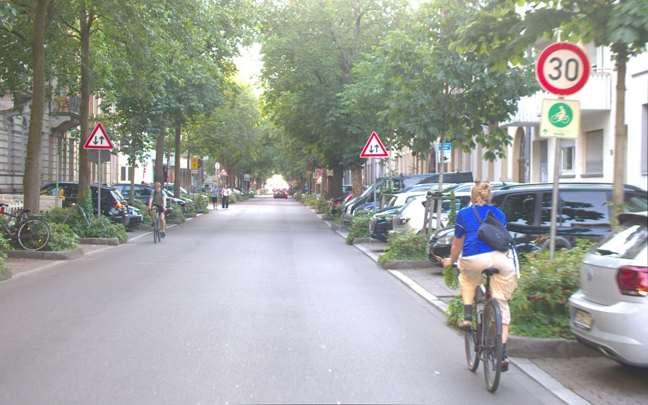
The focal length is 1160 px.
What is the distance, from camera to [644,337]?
8589mm

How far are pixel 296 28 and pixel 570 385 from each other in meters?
37.5

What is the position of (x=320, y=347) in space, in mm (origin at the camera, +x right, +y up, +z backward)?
(-13, -1493, -11635)

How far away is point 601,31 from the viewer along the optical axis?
514 inches

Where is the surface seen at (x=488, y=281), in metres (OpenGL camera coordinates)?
(1.30, -0.64, -9.03)

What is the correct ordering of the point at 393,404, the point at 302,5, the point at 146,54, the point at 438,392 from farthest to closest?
1. the point at 302,5
2. the point at 146,54
3. the point at 438,392
4. the point at 393,404

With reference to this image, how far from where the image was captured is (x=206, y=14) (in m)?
24.9

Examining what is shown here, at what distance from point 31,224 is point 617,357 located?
17.7 metres

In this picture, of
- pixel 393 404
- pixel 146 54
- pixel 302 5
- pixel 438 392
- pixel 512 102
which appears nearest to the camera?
pixel 393 404

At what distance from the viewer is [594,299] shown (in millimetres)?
9678

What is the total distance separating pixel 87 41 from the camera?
34.1m

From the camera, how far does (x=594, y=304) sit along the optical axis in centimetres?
978

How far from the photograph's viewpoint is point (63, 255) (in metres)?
24.1

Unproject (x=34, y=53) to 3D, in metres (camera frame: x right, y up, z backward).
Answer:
(-7.24, 3.64, -29.16)

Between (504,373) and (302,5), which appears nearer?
(504,373)

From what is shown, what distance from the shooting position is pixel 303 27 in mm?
44665

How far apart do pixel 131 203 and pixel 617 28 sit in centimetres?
2518

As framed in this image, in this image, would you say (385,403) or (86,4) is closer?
(385,403)

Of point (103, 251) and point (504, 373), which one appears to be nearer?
point (504, 373)

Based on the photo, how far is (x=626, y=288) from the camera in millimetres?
8811

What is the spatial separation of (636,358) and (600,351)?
67cm

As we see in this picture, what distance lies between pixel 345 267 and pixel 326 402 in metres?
15.1

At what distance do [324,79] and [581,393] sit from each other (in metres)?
39.1
